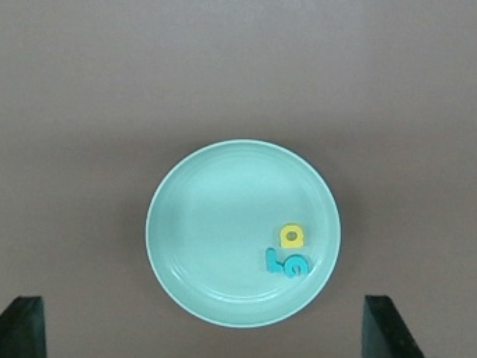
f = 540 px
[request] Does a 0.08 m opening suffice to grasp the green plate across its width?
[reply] no
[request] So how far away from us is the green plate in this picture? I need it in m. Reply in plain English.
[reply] From where the picture was taken, the green plate is about 0.565 m away.
